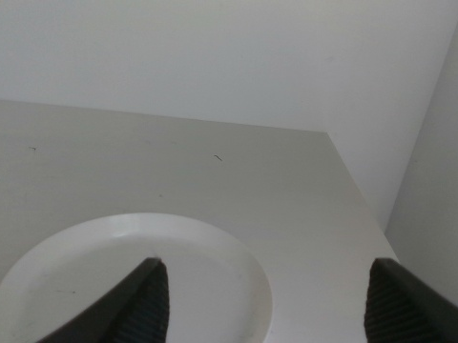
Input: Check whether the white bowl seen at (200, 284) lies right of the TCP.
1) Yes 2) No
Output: 2
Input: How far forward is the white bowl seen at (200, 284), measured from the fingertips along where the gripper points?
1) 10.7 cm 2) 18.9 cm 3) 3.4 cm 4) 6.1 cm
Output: 2
